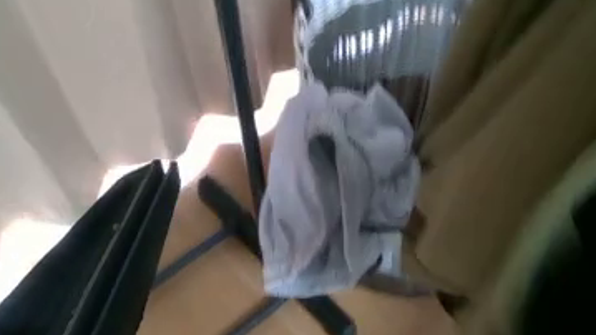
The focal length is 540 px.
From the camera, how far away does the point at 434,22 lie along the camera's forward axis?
886mm

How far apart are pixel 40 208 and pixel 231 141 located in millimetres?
345

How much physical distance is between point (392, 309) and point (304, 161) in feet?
1.590

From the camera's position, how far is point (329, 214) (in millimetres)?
438

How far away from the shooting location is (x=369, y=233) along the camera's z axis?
18.03 inches

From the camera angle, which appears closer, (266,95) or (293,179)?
(293,179)

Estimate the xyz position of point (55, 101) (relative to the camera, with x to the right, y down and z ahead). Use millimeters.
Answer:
(-346, -94, 793)

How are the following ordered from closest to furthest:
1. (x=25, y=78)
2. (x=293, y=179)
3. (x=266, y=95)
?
(x=293, y=179), (x=25, y=78), (x=266, y=95)

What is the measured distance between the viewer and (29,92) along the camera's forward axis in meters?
0.739

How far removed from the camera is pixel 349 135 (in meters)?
0.432

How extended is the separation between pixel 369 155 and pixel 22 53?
51.6 centimetres

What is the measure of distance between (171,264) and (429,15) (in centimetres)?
58.2

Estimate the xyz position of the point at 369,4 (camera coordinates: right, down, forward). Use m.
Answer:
(0.109, -0.252, 0.833)

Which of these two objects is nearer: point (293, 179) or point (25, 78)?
point (293, 179)

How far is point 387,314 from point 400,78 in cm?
40.6

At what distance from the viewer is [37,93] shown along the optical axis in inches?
29.81

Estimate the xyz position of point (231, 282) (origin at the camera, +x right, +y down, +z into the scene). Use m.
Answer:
(-0.108, 0.183, 0.864)

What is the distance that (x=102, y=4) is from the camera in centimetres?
72.6

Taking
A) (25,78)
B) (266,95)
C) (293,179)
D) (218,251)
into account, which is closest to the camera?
(293,179)

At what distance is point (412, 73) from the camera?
94.5 centimetres

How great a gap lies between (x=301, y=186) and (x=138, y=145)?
55.6cm

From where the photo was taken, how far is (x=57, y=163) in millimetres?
823

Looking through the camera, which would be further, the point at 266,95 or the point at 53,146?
the point at 266,95
